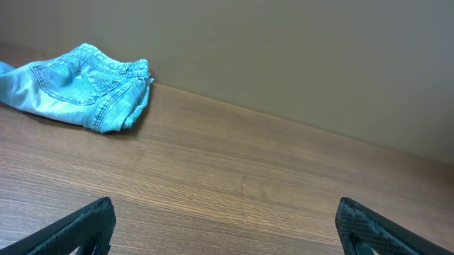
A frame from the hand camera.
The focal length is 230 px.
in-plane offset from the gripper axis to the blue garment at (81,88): 27 cm to the left, 5 cm down
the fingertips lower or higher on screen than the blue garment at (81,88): lower
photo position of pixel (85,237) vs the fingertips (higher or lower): lower
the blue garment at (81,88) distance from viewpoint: 42 cm
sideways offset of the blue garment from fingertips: 27 cm to the left
